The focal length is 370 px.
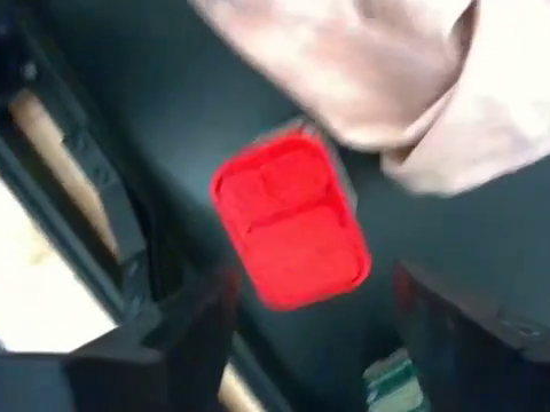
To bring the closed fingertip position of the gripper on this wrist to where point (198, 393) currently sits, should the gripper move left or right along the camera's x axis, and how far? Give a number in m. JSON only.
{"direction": "left", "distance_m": 0.027}

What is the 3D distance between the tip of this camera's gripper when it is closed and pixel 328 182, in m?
0.04

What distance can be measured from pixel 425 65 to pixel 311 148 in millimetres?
65

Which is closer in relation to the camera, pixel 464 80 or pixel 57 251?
pixel 464 80

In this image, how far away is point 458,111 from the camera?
16.0 cm

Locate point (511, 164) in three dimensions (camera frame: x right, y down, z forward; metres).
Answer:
(0.128, -0.023, 0.197)

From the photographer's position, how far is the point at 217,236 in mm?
244

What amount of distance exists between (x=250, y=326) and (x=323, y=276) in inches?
5.16

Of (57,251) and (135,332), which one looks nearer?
(135,332)

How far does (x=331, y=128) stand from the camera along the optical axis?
0.20 m

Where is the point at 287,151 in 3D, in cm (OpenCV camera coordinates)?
(0.5, -2.0, 13.8)

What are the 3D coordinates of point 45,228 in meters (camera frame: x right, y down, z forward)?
(-0.143, 0.014, 0.233)

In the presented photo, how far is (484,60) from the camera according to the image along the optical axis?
15.0 centimetres

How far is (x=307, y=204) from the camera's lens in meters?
0.14

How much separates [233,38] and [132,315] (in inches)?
5.95

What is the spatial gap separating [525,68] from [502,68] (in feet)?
0.04

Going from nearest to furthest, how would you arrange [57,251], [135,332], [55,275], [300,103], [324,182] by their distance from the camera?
1. [135,332]
2. [324,182]
3. [300,103]
4. [57,251]
5. [55,275]

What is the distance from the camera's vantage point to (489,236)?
22.0cm

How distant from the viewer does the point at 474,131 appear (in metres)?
0.17

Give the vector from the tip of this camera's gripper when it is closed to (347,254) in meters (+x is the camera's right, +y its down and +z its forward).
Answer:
(0.017, -0.001, 0.038)

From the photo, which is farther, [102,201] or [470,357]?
[102,201]

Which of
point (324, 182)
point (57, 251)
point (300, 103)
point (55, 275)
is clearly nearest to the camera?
point (324, 182)

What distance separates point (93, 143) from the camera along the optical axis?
0.685 ft

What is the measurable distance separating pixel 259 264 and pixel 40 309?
21.9 centimetres

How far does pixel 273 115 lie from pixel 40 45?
0.431ft

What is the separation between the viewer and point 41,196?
0.747 feet

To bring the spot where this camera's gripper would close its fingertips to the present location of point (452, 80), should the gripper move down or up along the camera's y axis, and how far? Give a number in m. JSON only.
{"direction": "up", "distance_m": 0.072}
